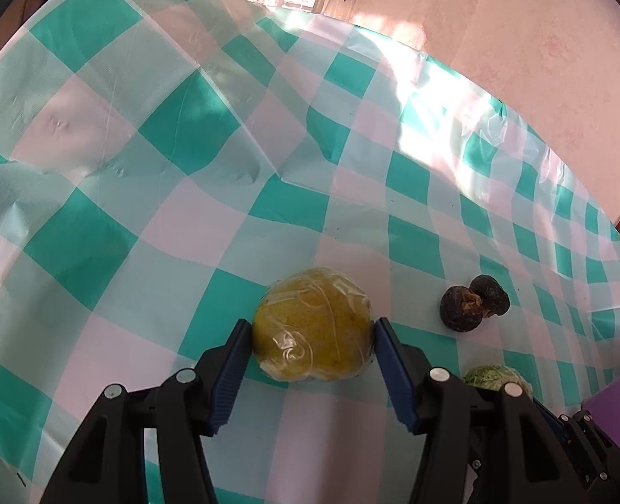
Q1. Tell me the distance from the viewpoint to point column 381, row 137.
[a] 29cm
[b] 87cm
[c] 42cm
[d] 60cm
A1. a

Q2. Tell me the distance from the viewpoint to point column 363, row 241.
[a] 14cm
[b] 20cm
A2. b

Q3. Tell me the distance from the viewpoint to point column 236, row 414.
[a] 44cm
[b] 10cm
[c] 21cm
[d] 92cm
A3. b

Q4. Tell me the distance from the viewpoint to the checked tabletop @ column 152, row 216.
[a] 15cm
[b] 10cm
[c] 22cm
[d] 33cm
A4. a

